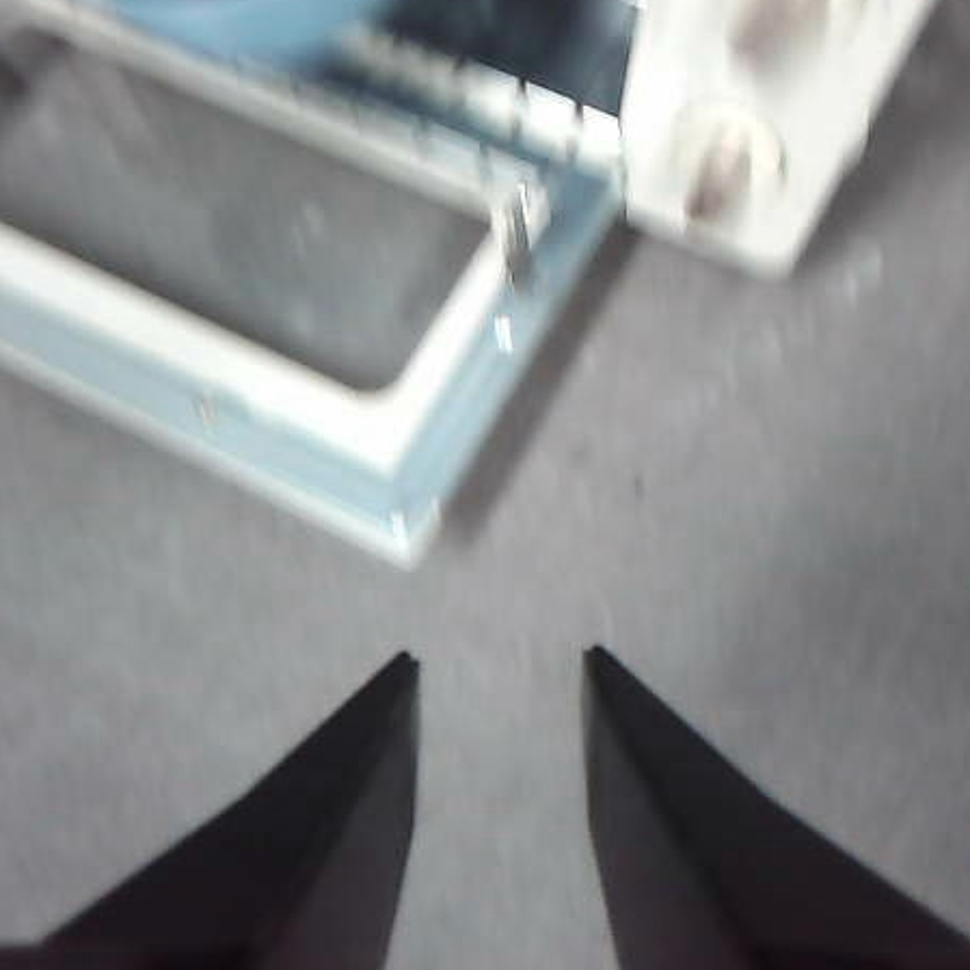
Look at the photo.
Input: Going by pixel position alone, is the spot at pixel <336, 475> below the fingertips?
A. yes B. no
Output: B
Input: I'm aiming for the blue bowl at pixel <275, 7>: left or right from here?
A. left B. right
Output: A
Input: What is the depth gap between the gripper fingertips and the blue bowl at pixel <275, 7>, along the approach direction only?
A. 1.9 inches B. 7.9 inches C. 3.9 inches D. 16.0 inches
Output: B
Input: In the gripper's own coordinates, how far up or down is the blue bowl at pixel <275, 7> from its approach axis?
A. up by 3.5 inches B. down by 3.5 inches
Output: A
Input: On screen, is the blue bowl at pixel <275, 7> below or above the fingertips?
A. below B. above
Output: B
